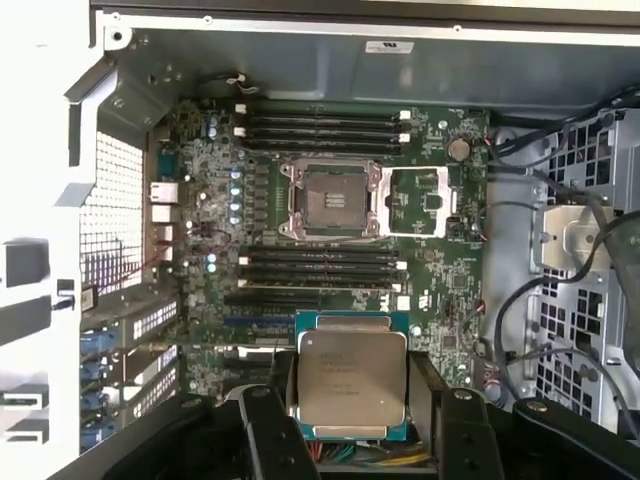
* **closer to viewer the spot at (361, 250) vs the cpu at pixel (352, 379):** The cpu at pixel (352, 379).
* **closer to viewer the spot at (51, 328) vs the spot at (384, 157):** The spot at (51, 328).
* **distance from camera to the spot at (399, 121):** 35.6 centimetres.
